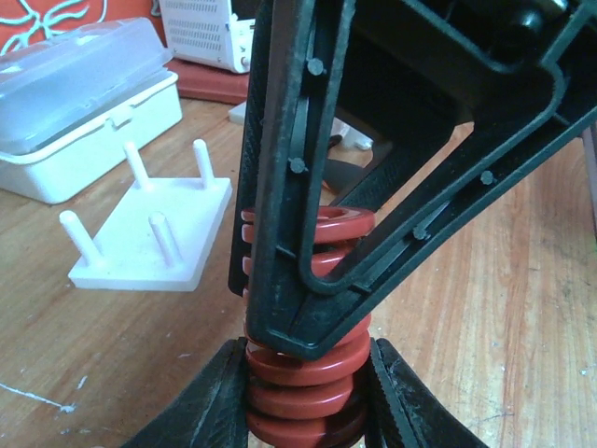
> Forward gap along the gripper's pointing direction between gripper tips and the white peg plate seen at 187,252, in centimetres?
~23.2cm
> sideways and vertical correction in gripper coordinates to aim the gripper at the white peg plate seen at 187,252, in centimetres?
Left: 11.6cm; down: 10.0cm
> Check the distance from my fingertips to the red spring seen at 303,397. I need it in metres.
~0.022m
